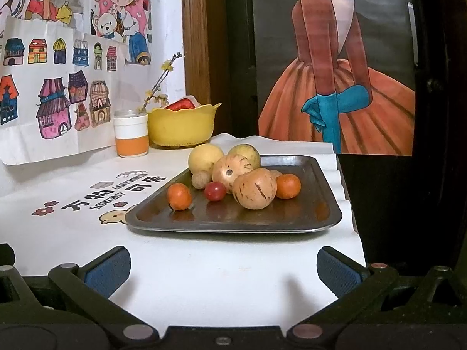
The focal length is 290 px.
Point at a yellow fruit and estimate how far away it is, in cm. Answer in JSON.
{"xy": [204, 156], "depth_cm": 40.7}
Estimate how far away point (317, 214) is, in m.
0.272
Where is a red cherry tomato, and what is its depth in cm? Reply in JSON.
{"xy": [214, 190], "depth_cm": 33.1}
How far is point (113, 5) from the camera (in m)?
0.572
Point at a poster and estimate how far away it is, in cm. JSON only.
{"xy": [334, 39], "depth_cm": 86.6}
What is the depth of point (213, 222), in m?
0.243
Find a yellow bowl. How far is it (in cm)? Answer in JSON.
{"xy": [186, 126], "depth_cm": 66.9}
